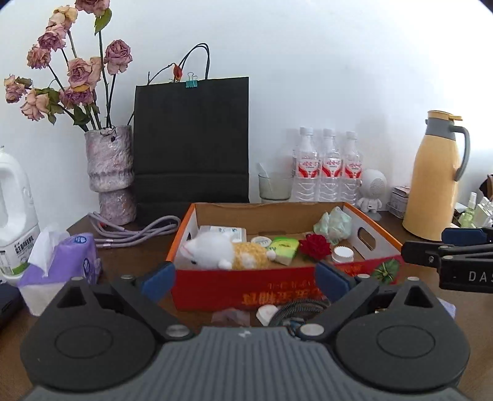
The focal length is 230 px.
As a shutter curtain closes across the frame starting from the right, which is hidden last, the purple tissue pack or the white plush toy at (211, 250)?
The purple tissue pack
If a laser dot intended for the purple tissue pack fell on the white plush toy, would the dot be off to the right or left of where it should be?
Right
